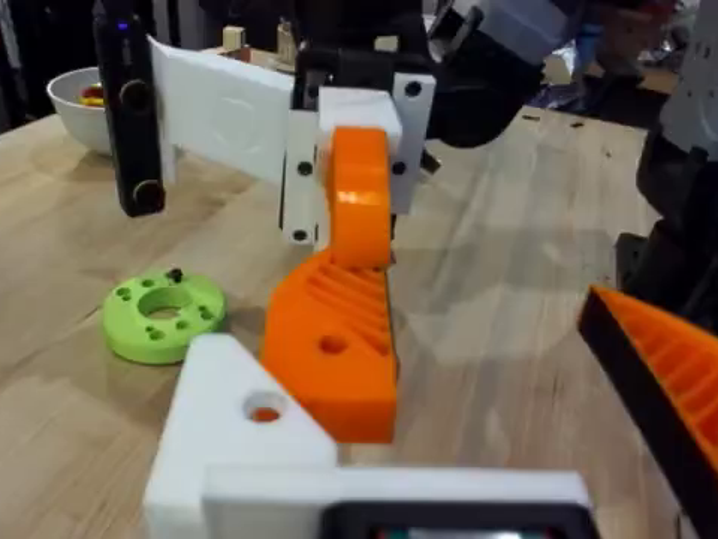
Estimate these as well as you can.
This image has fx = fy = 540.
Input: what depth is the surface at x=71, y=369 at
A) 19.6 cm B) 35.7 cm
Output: B
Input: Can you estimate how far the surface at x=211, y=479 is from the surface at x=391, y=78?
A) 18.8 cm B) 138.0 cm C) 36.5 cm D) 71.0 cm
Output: A
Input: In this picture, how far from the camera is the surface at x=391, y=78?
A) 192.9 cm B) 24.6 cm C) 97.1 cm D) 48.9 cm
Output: B
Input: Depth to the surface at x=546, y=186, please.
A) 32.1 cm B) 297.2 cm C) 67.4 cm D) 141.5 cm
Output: C
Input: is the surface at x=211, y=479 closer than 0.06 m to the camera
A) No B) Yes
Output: A
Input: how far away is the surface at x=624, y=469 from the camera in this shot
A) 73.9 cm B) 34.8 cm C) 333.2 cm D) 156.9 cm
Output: B
